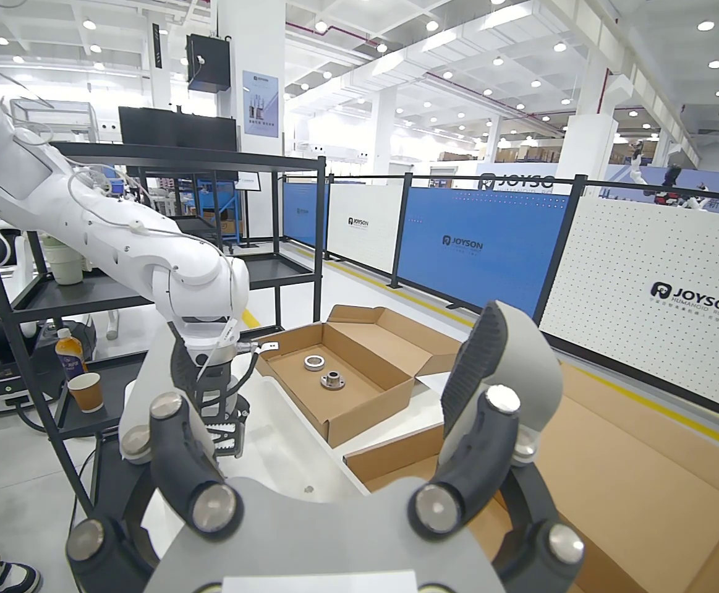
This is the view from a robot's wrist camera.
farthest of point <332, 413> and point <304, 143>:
point <304, 143>
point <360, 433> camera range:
537mm
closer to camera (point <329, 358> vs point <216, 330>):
point <216, 330>
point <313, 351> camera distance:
760mm
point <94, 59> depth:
3834mm
